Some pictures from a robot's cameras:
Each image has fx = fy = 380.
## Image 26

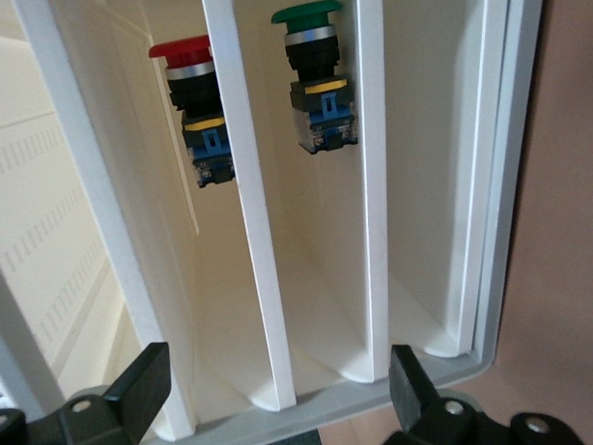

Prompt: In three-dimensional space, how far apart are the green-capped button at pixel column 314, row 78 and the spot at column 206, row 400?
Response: 8.7 inches.

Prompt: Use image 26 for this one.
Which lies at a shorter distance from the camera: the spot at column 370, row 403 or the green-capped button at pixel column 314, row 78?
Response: The green-capped button at pixel column 314, row 78.

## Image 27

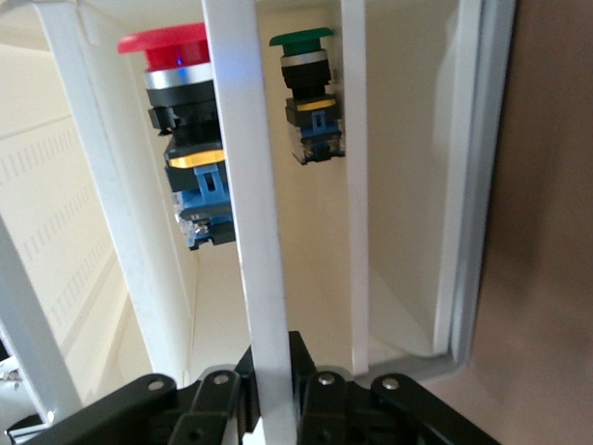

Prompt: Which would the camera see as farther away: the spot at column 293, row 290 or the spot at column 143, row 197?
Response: The spot at column 293, row 290.

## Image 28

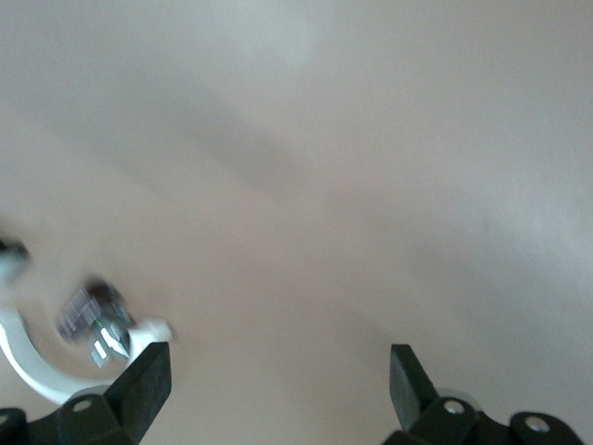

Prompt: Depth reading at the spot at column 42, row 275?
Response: 15.2 inches.

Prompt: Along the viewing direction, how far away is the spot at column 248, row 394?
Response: 14.9 inches.

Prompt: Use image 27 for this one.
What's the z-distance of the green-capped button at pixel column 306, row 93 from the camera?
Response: 8.9 inches.

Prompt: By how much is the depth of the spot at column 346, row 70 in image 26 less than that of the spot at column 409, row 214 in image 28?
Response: 4.1 inches.

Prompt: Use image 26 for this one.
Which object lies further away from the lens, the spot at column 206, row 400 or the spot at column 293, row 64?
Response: The spot at column 206, row 400.

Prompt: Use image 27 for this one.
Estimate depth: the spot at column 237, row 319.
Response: 13.0 inches.

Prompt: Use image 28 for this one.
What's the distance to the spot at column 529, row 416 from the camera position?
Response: 3.9 inches.

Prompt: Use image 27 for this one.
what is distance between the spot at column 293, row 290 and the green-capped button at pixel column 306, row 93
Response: 8.7 inches.

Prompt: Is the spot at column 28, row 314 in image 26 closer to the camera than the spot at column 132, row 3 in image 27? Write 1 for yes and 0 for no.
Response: 0

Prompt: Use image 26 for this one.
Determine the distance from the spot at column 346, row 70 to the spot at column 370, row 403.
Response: 8.4 inches.

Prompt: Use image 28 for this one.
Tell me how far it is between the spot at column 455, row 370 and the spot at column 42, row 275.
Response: 16.4 inches.

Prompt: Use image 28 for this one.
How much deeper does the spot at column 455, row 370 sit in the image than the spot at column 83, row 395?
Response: 8.9 inches.

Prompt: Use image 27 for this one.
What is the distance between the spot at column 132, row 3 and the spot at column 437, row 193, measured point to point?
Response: 8.2 inches.

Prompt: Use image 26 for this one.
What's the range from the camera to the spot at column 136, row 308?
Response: 7.5 inches.

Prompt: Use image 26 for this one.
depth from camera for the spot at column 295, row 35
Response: 7.7 inches.

